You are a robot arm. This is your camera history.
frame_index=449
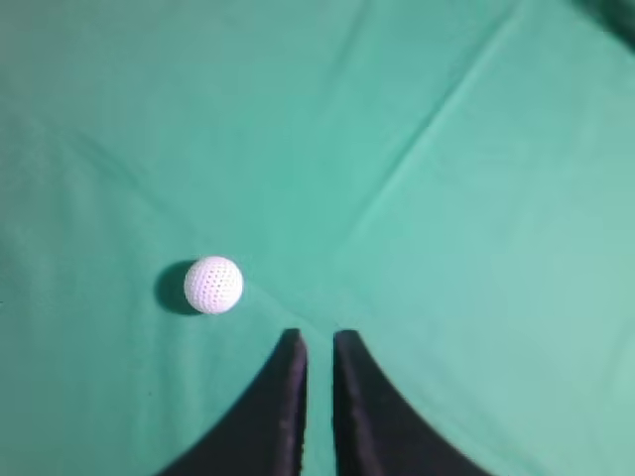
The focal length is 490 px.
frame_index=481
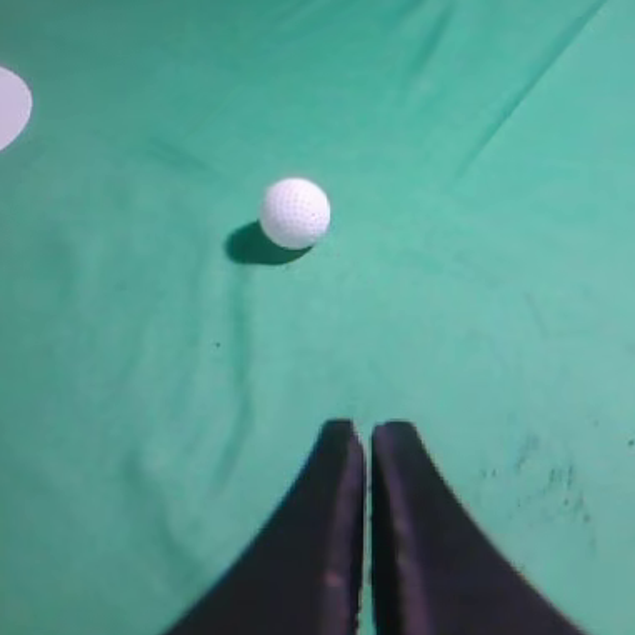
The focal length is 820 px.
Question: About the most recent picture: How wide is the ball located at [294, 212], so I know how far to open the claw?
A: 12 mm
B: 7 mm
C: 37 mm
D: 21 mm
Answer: C

